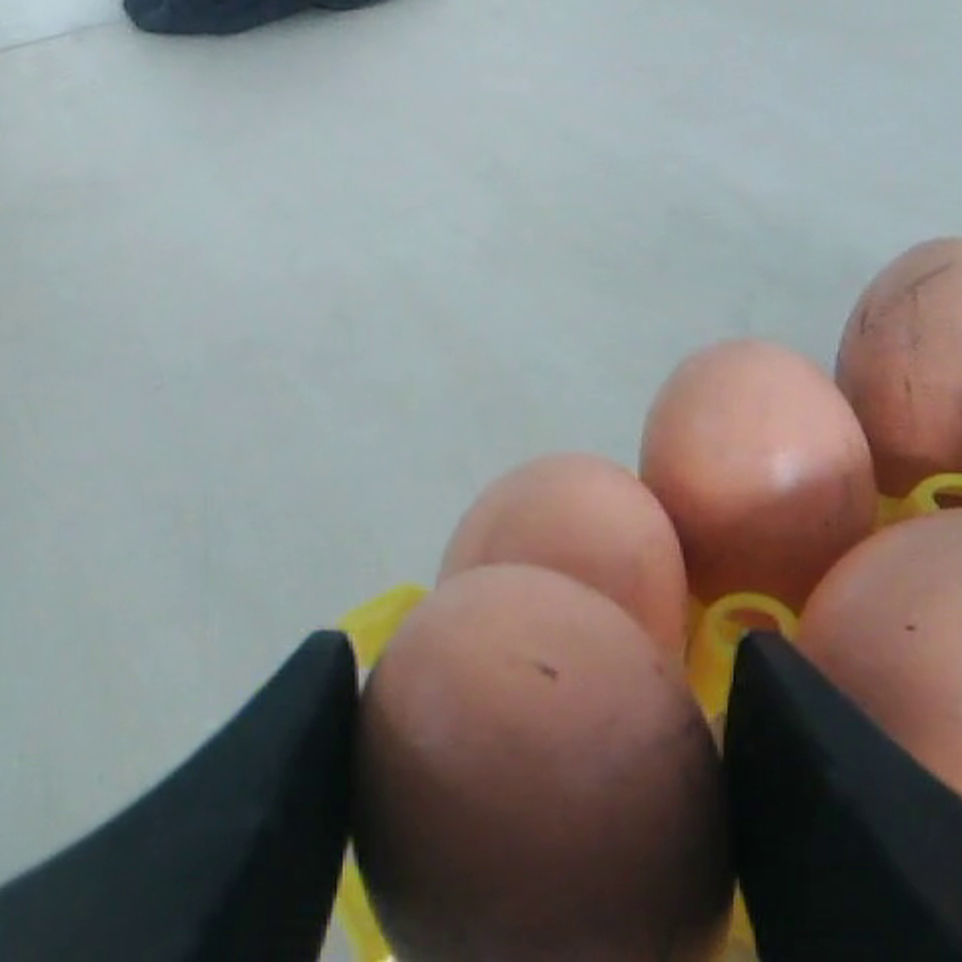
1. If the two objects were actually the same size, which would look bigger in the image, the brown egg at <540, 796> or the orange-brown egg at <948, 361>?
The brown egg
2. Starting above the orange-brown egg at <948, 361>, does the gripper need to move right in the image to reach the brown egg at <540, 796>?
No
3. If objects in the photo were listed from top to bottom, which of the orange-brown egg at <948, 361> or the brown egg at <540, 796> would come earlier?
The orange-brown egg
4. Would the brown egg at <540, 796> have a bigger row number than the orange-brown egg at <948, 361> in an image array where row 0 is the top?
Yes
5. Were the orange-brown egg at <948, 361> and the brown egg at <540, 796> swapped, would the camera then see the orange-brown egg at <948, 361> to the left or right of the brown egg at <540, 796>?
Left
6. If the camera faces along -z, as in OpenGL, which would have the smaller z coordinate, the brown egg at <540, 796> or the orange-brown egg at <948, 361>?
The orange-brown egg
